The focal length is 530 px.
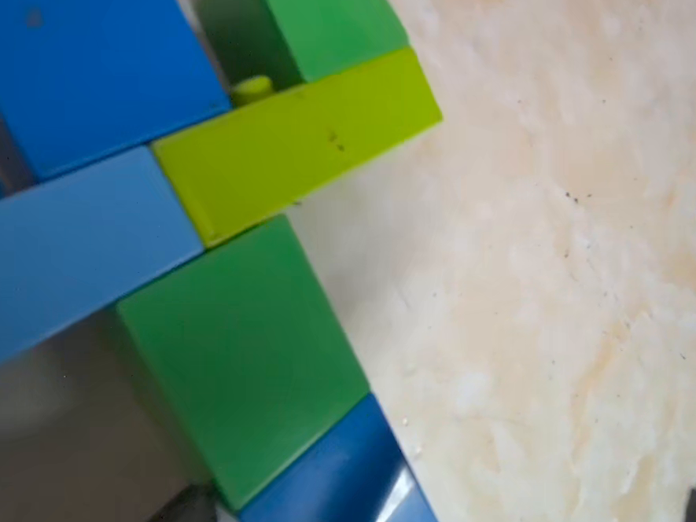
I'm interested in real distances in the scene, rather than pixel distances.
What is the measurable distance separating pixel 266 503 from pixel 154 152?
0.06 m

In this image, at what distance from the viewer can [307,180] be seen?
10.8 centimetres

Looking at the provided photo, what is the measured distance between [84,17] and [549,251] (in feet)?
0.51

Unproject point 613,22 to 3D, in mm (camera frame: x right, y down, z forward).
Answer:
(126, -107, 226)

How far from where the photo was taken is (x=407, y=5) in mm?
164

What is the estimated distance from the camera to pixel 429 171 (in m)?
0.16

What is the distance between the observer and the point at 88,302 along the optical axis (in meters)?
0.09

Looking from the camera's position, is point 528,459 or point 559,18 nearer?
point 528,459

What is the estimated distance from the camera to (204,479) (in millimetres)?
101

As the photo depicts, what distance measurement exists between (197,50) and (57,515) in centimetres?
8.4

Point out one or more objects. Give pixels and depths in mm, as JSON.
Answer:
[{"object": "lego assembly", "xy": [176, 205], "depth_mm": 97}]

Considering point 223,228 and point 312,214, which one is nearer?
point 223,228

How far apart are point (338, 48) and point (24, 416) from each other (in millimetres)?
89

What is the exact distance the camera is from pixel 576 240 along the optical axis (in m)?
0.20

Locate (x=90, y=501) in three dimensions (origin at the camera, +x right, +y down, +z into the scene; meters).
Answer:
(-0.047, 0.042, 0.116)

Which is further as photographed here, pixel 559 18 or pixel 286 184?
pixel 559 18

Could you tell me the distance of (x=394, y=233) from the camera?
15.5 cm

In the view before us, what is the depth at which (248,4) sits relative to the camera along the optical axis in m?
0.11
